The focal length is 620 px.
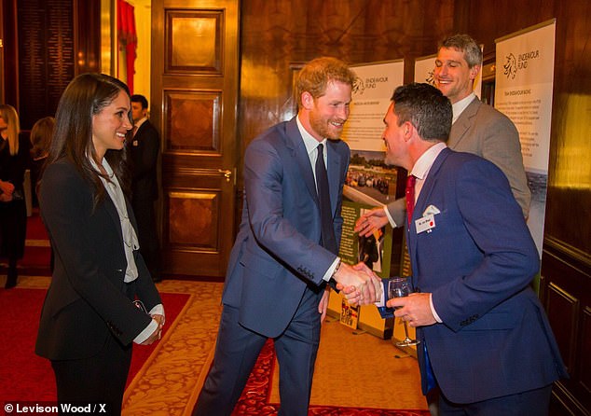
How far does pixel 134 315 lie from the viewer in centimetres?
205

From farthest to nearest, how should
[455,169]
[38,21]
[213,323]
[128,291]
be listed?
[38,21]
[213,323]
[128,291]
[455,169]

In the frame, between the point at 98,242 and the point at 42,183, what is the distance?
0.26m

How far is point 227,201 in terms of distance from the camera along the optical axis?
267 inches

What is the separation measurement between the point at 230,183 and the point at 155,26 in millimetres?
1839

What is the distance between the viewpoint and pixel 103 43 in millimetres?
7879

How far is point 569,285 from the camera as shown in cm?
363

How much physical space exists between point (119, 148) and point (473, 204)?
123 centimetres

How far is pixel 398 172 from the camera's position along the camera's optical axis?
5.31 m

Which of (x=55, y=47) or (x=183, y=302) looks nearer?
(x=183, y=302)

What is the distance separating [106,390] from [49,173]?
75 cm

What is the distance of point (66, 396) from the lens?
6.59ft

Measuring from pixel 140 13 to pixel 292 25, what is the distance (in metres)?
8.06

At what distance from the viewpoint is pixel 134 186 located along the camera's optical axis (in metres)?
6.36

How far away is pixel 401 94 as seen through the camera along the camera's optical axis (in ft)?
6.96

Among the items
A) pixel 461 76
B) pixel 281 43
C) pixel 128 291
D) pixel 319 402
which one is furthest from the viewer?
pixel 281 43

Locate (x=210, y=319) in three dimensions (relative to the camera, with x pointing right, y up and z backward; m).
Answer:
(-0.75, -0.98, -5.46)

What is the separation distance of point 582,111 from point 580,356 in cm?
136

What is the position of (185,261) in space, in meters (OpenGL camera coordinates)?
(-1.21, -0.59, -6.89)

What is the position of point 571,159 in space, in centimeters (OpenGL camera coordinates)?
(157, 28, -353)

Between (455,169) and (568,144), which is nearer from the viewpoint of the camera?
(455,169)

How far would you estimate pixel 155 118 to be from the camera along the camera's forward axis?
6750 millimetres

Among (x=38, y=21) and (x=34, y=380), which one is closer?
(x=34, y=380)
